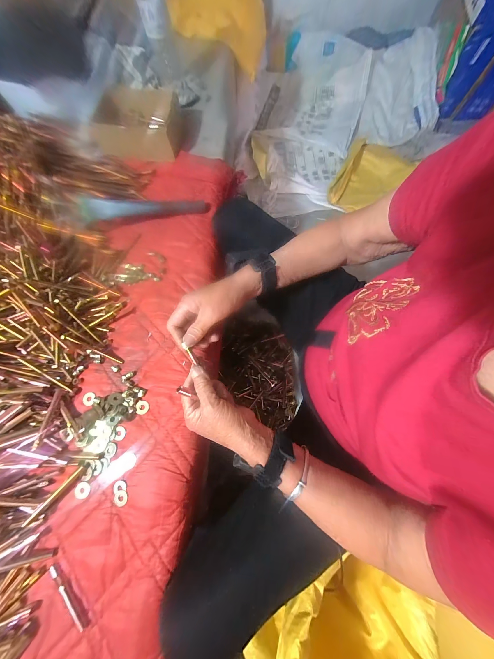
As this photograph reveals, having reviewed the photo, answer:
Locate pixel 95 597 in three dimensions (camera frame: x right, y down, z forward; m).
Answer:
(-0.210, 0.372, 0.308)

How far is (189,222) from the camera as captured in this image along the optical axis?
0.476 meters

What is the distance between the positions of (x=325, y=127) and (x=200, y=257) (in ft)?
3.675

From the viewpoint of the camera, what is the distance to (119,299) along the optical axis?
0.438m

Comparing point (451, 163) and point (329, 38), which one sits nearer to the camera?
point (451, 163)

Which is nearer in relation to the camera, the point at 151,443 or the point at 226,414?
the point at 226,414

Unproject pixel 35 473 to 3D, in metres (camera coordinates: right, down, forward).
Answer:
(-0.333, 0.228, 0.351)

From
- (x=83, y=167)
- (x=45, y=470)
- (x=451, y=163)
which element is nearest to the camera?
(x=451, y=163)

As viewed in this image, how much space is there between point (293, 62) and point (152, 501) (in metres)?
1.788

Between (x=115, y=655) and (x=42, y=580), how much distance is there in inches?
5.51

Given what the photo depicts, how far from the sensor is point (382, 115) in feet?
3.421

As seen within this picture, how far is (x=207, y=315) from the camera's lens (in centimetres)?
30.2

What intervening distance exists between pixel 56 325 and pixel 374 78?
155.5 centimetres

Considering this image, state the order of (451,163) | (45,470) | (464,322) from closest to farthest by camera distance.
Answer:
(464,322)
(451,163)
(45,470)

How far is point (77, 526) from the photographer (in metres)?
0.334

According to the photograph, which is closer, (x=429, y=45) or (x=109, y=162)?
(x=109, y=162)

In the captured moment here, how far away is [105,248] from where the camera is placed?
0.474 m

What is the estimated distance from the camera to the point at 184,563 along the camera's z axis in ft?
1.031

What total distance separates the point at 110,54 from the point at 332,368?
89.3 centimetres

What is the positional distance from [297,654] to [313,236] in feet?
1.889

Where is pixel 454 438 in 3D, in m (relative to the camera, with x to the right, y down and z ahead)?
(0.167, 0.087, 0.179)

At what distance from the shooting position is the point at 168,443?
0.359m

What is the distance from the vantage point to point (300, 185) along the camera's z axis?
102.3 centimetres
